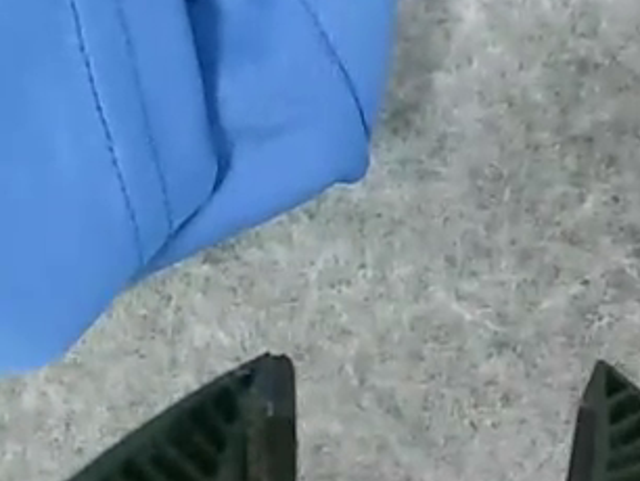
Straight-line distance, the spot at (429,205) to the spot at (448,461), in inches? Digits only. 2.4
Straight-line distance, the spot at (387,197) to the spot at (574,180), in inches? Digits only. 1.7
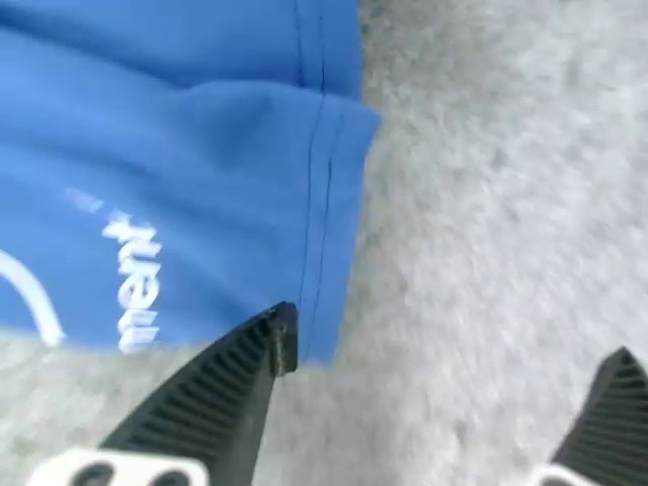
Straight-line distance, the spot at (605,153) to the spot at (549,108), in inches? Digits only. 1.1
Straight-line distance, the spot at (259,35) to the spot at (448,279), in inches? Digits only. 4.7
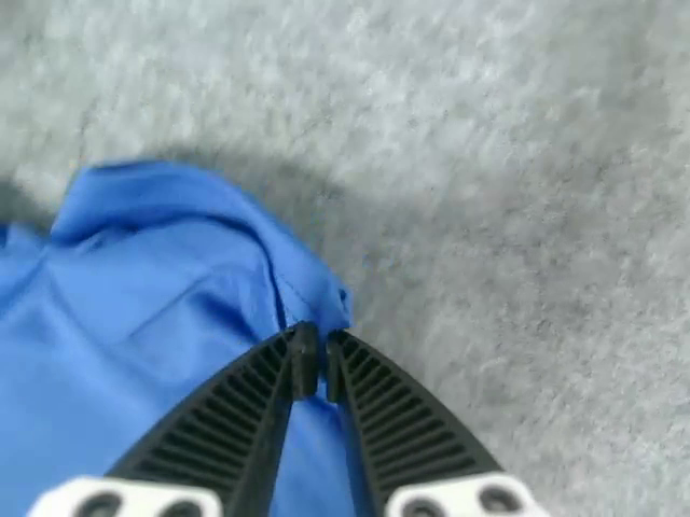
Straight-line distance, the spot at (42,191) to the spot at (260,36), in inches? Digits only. 3.4
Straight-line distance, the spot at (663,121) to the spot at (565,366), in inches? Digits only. 3.9
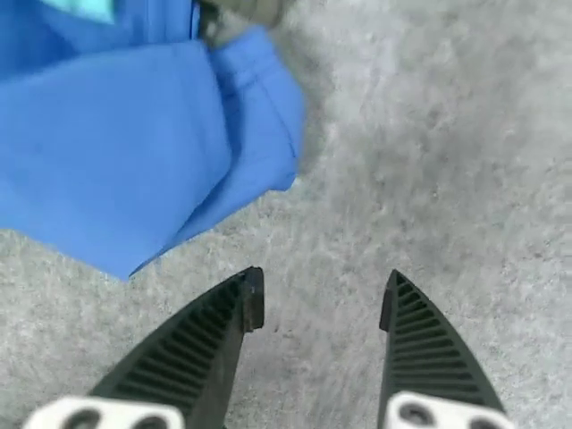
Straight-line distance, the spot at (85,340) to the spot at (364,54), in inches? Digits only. 8.1
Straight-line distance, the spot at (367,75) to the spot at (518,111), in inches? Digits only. 3.4
